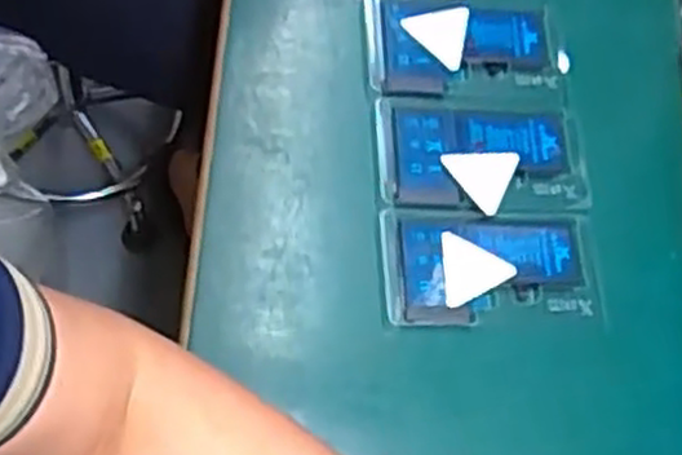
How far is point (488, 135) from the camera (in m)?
0.546
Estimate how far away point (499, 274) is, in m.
0.527
